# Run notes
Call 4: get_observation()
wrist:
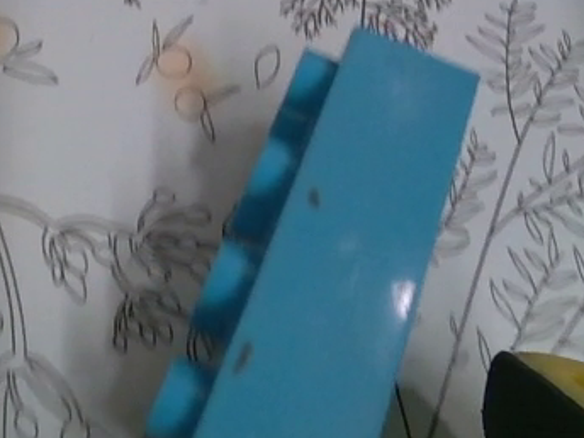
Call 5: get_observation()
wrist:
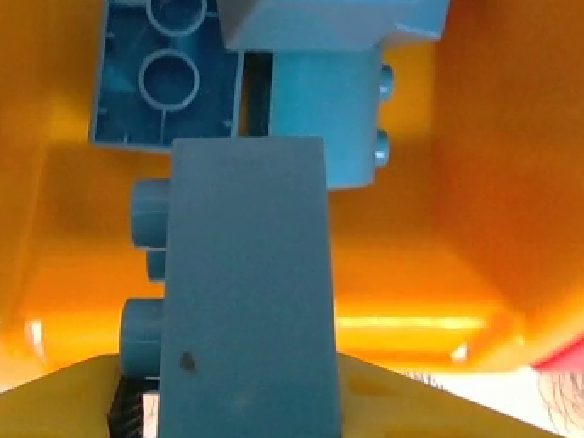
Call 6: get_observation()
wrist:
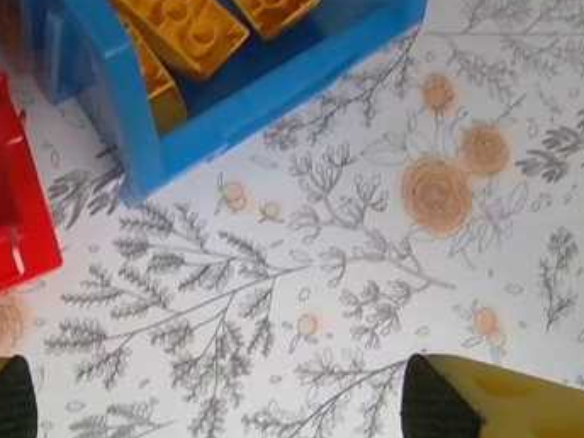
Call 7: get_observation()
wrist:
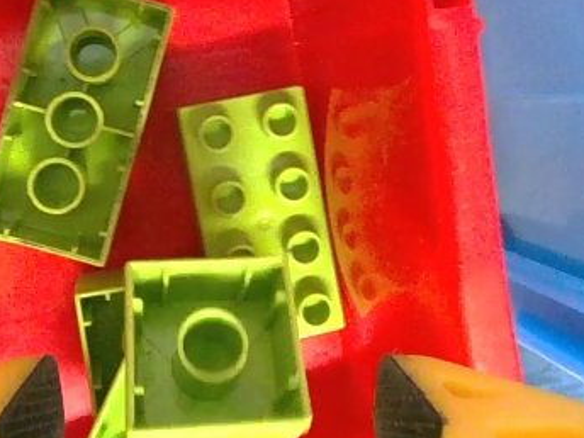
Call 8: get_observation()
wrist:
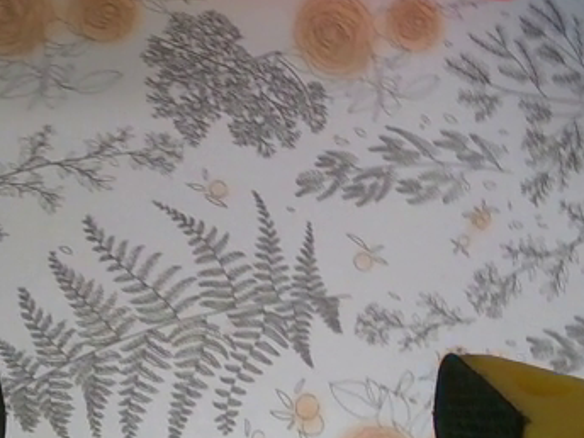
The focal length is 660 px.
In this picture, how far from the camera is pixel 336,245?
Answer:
Around 11.8 in
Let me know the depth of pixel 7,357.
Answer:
Around 9.9 in
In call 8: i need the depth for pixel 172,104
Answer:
Around 10.8 in
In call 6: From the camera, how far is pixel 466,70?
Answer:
Around 14.5 in
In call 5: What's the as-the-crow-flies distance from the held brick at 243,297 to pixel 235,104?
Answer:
Around 2.9 in
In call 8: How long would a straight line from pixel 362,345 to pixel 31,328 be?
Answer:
Around 5.6 in
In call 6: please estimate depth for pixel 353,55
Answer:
Around 11.1 in
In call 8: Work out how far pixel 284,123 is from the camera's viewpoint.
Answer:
Around 11.6 in
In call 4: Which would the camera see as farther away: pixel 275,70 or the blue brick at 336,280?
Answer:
Pixel 275,70
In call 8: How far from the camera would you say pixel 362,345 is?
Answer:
Around 12.0 in
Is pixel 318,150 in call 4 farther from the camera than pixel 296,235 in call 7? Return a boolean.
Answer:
False
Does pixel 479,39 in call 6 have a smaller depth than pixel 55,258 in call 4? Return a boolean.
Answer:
False
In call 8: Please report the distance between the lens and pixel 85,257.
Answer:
Around 10.3 in
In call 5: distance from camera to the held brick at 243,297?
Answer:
Around 2.9 in
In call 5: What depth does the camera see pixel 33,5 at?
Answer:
Around 5.1 in
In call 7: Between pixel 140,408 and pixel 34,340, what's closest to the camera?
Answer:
Pixel 140,408
